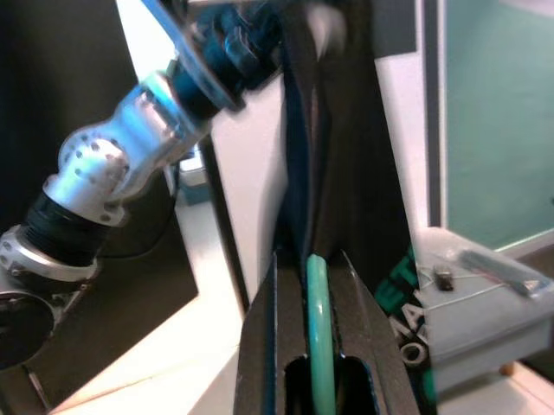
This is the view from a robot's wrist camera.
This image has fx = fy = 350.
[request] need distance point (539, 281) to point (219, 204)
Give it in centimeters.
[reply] 84.2 centimeters
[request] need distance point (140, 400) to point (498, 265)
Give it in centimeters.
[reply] 109.3 centimeters
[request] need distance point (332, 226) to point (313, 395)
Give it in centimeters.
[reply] 3.9 centimeters
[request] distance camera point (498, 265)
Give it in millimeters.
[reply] 913 millimeters
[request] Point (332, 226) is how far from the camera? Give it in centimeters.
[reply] 8.8 centimeters
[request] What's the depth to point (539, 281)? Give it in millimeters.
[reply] 854 millimeters
